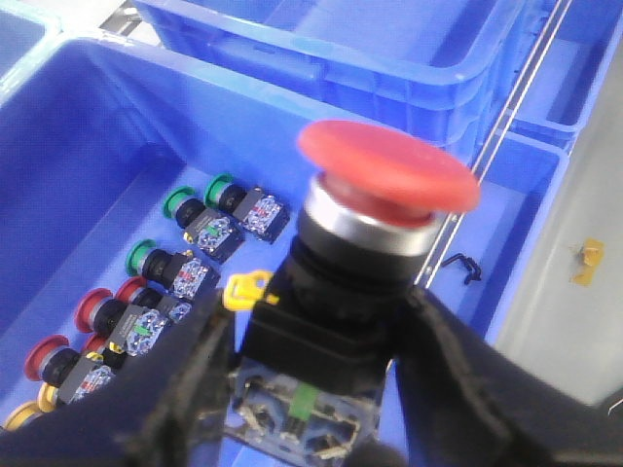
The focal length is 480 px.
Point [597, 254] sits 46.1 in from the camera.
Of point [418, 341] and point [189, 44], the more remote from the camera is point [189, 44].
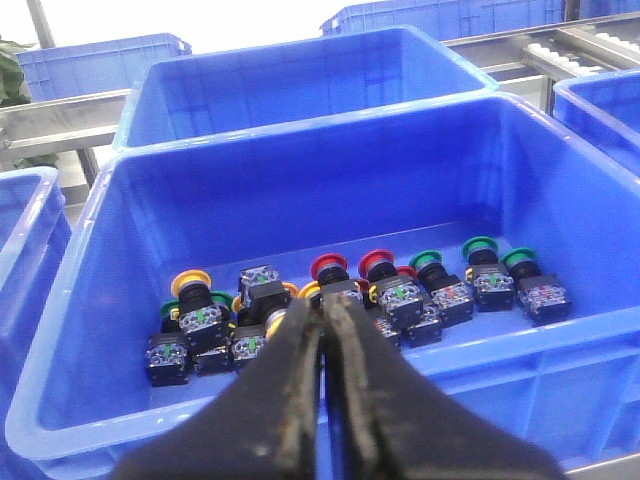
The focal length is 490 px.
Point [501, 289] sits 18.6 in from the camera.
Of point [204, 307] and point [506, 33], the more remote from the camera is point [506, 33].
